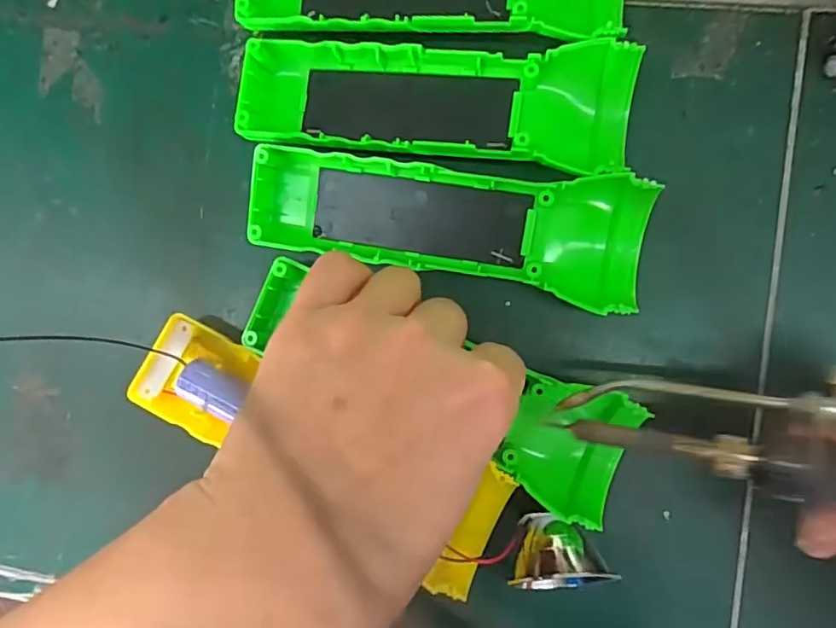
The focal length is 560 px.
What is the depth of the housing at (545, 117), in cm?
23.4
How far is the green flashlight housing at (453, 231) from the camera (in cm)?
23.1
